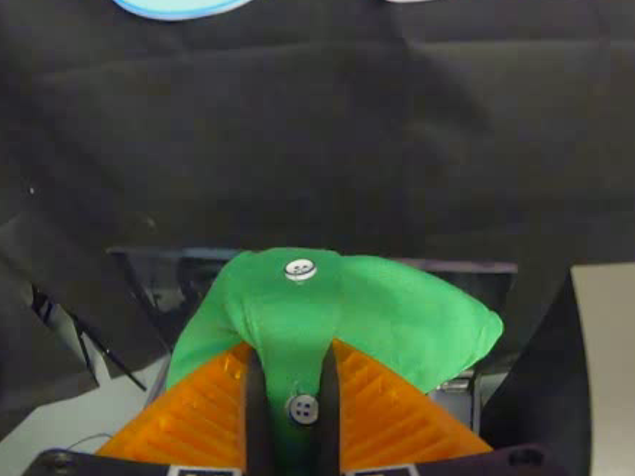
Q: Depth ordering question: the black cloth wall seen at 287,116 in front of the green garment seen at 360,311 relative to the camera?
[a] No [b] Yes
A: a
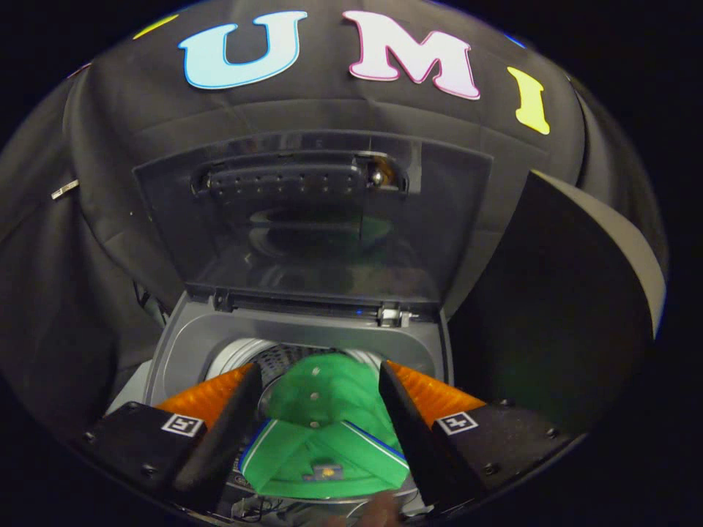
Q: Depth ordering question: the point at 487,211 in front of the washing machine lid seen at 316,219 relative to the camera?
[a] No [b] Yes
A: a
